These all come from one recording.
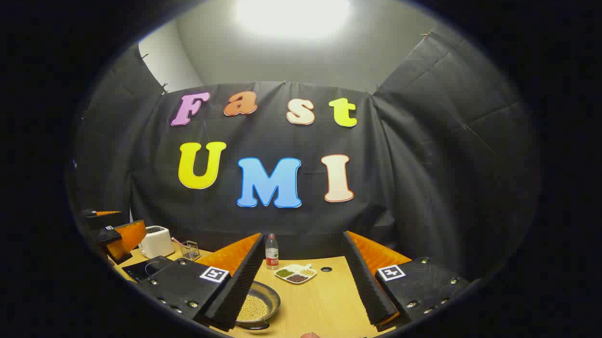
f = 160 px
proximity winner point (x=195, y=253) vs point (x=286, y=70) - point (x=195, y=253)
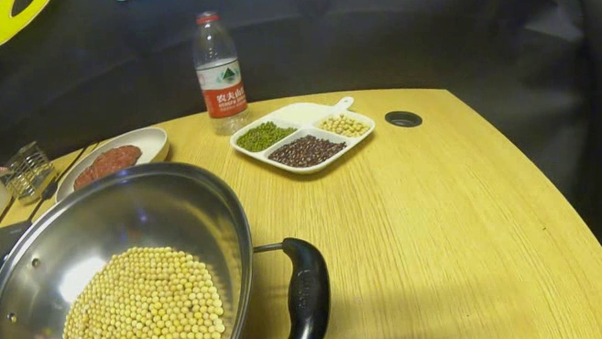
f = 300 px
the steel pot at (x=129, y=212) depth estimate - 10 inches
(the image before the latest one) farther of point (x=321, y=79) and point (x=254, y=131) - point (x=321, y=79)
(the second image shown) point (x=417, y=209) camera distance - 10 inches
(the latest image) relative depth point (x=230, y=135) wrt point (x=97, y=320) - 10 inches
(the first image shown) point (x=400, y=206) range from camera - 26 inches
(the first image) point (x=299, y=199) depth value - 31 inches
